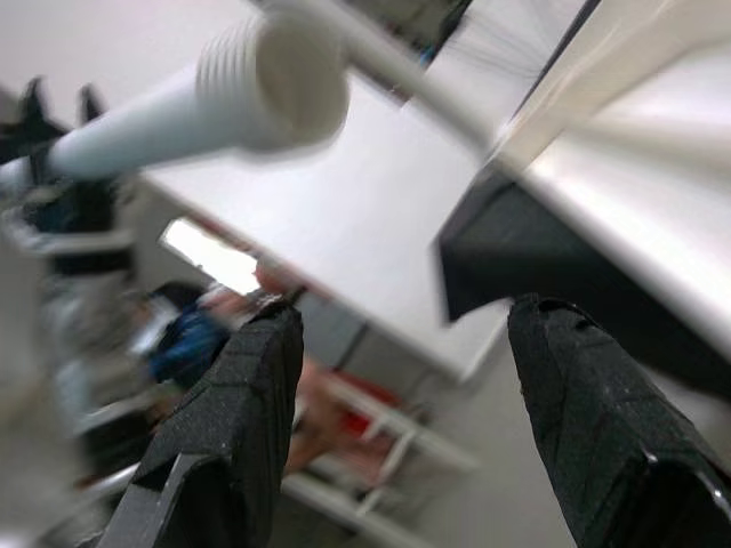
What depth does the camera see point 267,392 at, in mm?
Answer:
73 millimeters
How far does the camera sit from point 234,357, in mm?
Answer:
76 millimeters
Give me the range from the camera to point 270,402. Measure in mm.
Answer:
73 millimeters
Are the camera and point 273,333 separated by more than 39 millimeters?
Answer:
yes
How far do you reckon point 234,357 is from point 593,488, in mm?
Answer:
59 millimeters
